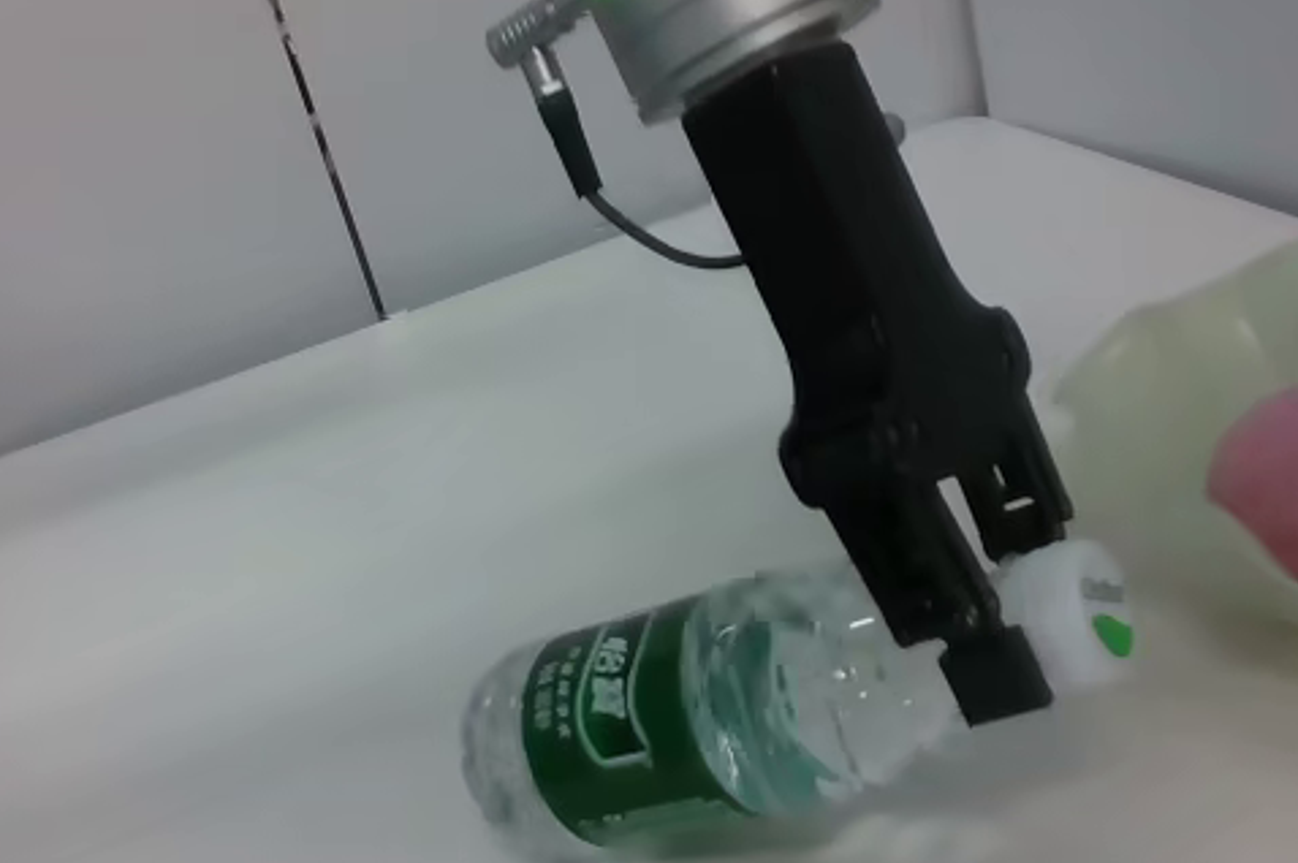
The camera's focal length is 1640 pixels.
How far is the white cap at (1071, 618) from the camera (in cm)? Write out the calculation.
True size ≈ 3.2 cm
Opposite edges: (1047, 546), (1094, 685)
Size in pixels = √((1094 − 1047)² + (685 − 546)²) = 147 px
Distance from the camera = focal length × true size ÷ size in pixels = 1640 × 3.2 ÷ 147 = 35.7 cm
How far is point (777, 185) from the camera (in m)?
0.348
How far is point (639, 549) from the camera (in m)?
0.604
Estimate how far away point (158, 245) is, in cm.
84.2
